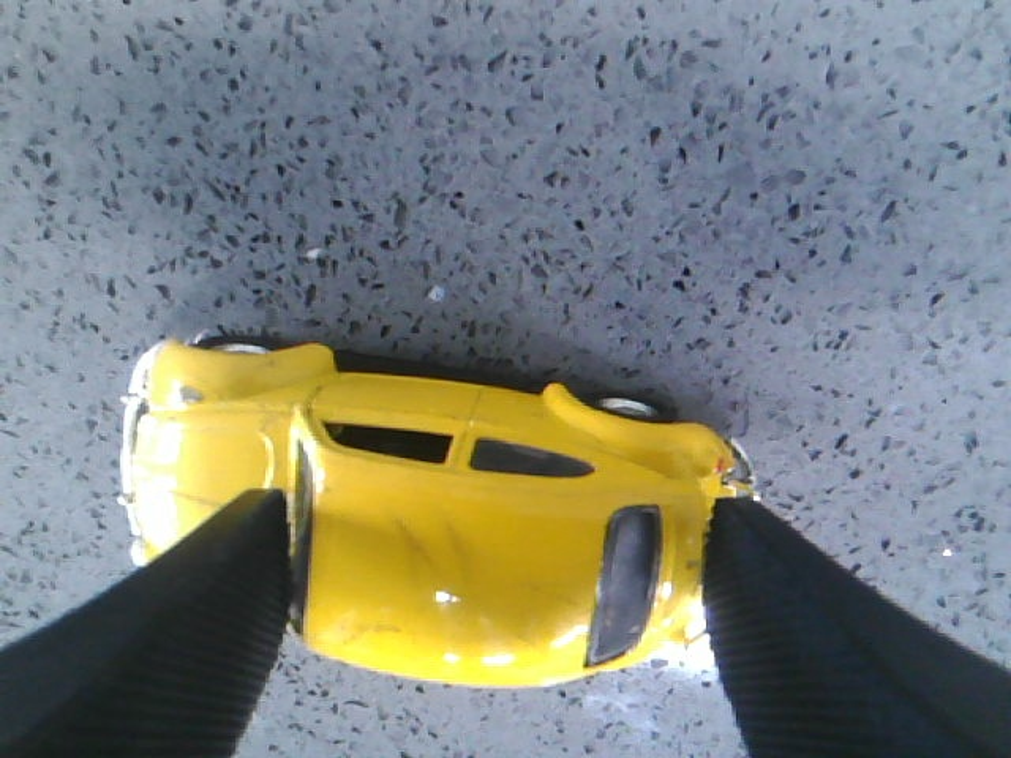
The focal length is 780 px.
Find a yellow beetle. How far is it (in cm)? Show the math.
Location: (493, 536)
Edge pixels: (400, 675), (450, 380)
Span in the image = √((450 - 400)² + (675 - 380)²) = 299 px
True span ≈ 4.7 cm
Distance from the camera = focal length · true span / span in the image = 780 · 4.7 / 299 = 12.3 cm
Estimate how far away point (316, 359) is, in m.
0.136
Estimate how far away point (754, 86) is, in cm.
13.2
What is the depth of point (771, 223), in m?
0.137
